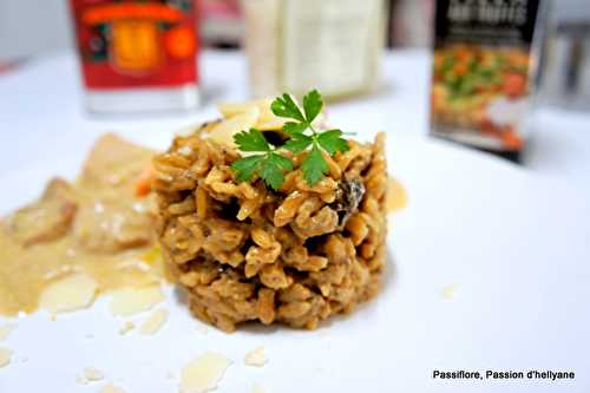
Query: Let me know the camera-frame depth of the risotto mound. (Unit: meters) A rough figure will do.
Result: Roughly 0.30 m.
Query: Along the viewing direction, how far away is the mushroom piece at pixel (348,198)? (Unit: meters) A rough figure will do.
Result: Looks like 0.30 m.
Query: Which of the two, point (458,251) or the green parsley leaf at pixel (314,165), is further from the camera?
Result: My answer is point (458,251).
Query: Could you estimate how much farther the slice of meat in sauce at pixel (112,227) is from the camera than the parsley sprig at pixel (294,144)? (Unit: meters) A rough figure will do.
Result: Something like 0.06 m.
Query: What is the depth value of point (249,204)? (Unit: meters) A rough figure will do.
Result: 0.29 m from the camera.
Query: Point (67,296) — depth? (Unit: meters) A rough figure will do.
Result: I'd say 0.32 m.
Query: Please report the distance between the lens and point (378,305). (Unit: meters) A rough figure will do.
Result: 0.32 m.
